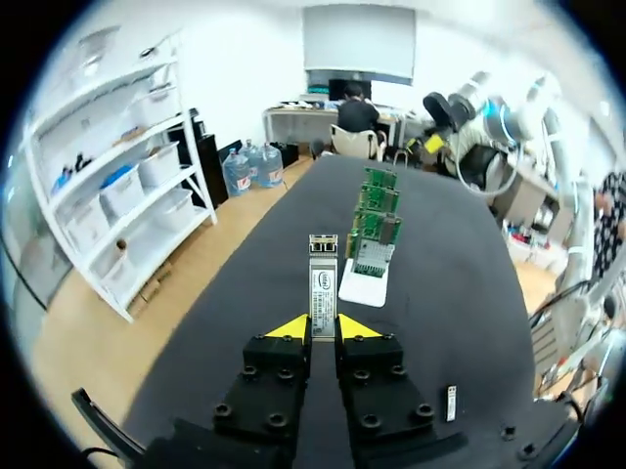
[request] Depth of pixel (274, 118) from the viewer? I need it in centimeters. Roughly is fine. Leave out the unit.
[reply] 263
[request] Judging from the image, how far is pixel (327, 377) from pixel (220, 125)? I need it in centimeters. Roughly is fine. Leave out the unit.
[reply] 246
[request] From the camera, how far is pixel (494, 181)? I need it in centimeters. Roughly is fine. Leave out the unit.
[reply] 200
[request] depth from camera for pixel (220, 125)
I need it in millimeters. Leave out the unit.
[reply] 1842
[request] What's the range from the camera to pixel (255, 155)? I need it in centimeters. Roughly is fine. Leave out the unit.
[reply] 196
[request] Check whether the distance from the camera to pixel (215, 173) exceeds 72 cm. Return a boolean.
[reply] True
